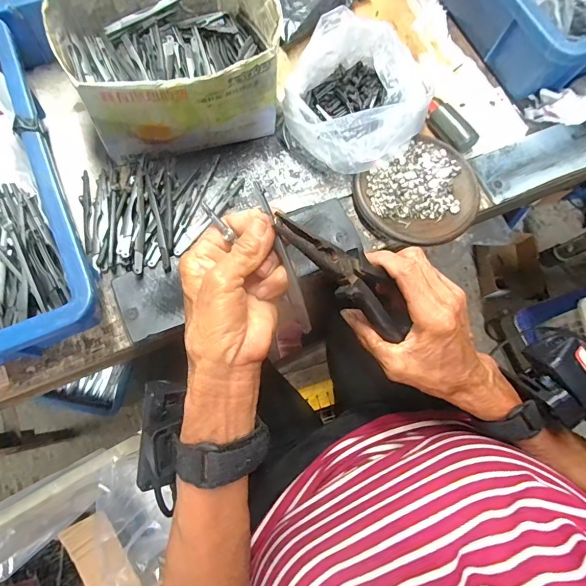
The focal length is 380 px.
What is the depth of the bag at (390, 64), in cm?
35.9
